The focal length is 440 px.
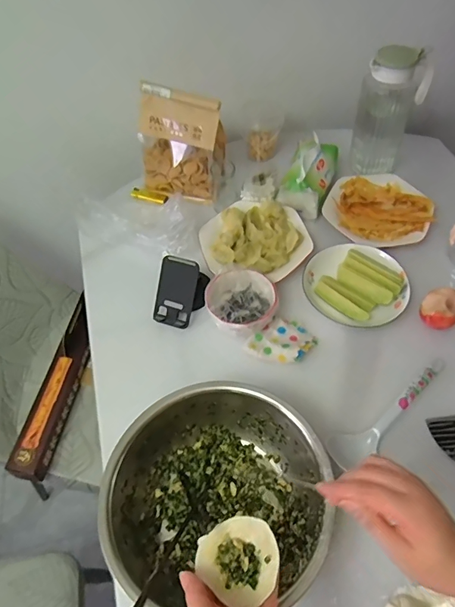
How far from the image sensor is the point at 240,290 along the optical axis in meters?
0.734

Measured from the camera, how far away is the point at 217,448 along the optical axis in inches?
24.71

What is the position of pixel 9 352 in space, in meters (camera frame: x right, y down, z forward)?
(-0.503, 0.114, 1.036)

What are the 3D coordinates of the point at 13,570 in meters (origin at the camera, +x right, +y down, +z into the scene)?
(-0.401, 0.500, 0.842)

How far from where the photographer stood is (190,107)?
2.786 ft

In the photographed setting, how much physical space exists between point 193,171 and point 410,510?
2.426ft

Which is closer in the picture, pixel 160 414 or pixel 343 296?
pixel 160 414

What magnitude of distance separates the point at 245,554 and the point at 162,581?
18.5 centimetres

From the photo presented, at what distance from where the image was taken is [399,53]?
787mm

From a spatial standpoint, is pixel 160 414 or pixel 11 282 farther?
pixel 11 282

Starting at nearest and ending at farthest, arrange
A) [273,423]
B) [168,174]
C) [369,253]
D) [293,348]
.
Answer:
1. [273,423]
2. [293,348]
3. [369,253]
4. [168,174]

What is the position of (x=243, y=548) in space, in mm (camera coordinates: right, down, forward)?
(15, 231, 417)

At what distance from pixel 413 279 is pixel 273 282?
0.256 meters

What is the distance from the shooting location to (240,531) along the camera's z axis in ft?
1.400

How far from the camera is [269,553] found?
16.54 inches

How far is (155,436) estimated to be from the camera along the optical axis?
2.014ft

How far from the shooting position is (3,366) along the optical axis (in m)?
1.019

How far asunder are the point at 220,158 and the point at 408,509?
77.3cm

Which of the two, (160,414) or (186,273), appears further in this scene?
(186,273)

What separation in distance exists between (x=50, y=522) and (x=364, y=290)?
1.207 metres

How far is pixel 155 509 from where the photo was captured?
59.7cm

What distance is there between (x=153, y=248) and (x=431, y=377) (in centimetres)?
53.7

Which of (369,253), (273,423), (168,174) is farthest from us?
(168,174)
